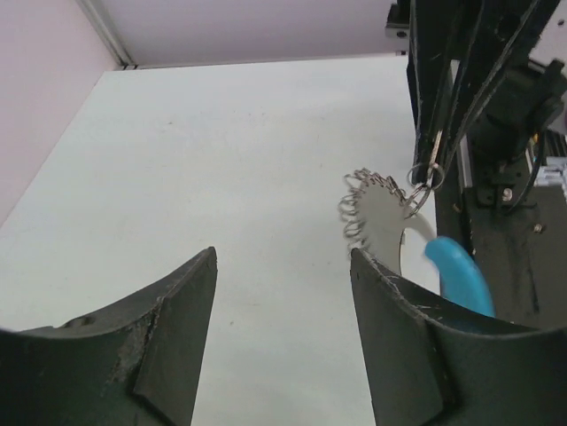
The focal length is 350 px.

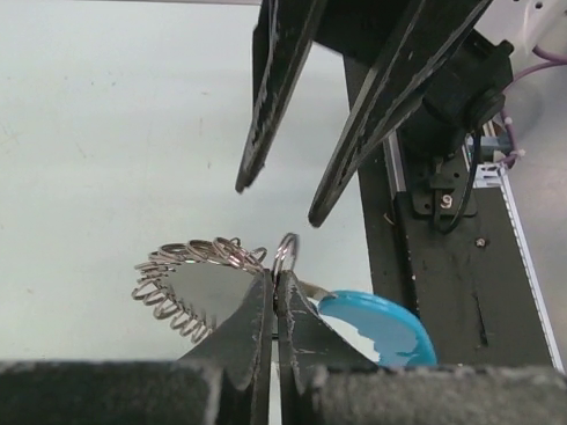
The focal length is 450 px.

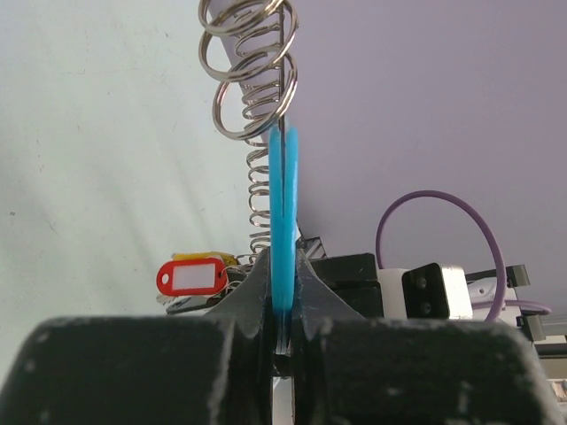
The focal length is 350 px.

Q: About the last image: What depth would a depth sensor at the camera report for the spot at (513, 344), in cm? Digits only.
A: 3.4
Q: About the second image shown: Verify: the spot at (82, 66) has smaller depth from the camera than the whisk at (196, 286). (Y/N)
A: N.
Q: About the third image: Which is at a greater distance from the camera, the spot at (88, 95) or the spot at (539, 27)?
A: spot at (539, 27)
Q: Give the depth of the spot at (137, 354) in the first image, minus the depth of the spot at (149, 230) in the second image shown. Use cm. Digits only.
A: -38.2
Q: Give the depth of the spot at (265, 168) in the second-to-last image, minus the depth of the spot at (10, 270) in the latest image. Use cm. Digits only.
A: 17.9
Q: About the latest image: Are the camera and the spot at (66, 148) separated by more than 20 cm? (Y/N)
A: Y.
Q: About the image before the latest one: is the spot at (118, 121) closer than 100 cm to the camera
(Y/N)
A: Y.
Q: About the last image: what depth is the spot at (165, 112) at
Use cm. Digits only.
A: 54.9
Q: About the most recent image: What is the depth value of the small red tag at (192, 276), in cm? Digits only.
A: 22.4
